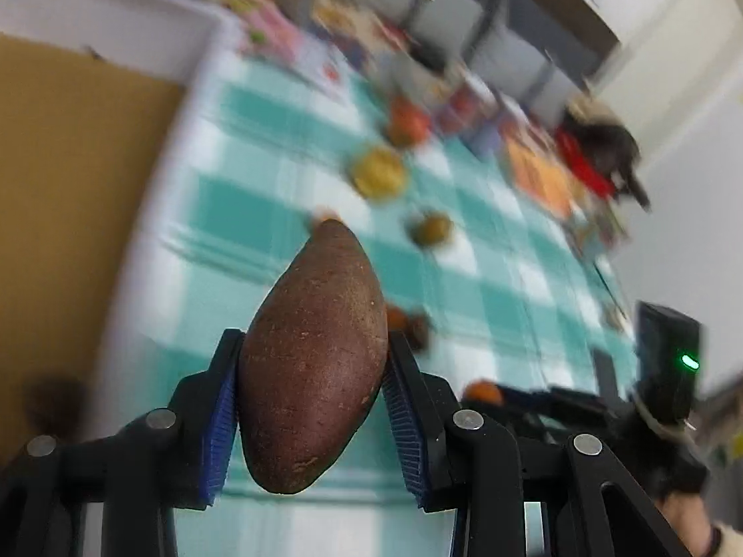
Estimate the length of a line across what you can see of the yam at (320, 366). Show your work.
True size ≈ 3.9 cm
Endpoints: (252, 321), (374, 402)
Size in the image = √((374 - 252)² + (402 - 321)²) = 146 px
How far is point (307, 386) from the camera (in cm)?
9.1
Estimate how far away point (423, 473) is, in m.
0.07
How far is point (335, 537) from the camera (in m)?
0.24
